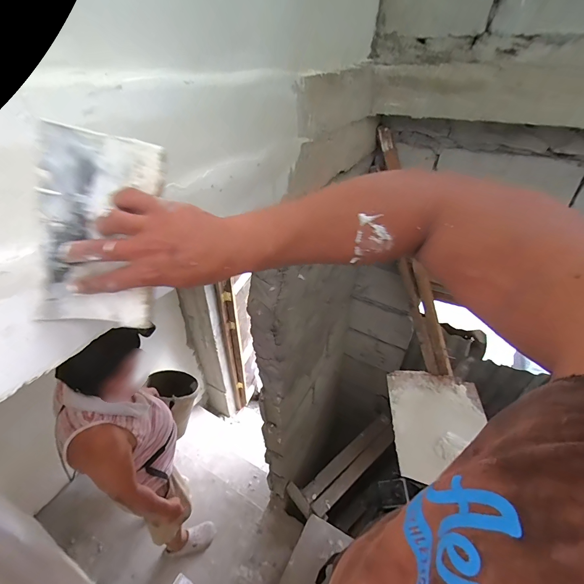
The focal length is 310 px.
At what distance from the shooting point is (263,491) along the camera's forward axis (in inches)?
87.02

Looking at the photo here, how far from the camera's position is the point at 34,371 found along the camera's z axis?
1.127 feet

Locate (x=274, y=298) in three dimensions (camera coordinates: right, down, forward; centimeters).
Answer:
(-4.6, 1.6, 82.7)

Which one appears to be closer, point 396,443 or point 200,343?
point 396,443

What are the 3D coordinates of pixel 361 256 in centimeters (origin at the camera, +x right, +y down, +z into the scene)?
(7.3, -3.7, 32.8)

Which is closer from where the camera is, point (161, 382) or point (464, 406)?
point (464, 406)

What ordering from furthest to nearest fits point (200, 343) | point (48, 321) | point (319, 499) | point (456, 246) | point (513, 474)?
point (200, 343), point (319, 499), point (48, 321), point (456, 246), point (513, 474)

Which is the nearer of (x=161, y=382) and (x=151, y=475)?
(x=151, y=475)

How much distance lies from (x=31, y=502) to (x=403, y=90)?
2.602 meters

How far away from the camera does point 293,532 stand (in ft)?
5.280

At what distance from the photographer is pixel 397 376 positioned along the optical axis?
4.460ft

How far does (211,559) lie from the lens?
67.37 inches

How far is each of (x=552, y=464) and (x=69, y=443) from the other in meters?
1.139

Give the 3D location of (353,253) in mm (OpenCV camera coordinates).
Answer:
(63, -40, 326)

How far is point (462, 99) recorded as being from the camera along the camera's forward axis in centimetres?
80.1

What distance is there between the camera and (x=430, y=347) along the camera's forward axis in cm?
132.7

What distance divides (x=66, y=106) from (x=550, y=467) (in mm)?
488

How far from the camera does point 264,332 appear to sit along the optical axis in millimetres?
912

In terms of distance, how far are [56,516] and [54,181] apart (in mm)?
2295

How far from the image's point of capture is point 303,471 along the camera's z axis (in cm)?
162.2

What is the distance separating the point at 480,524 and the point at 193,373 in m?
2.801

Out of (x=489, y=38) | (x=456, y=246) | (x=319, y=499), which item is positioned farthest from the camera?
(x=319, y=499)

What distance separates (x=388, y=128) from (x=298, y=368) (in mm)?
886
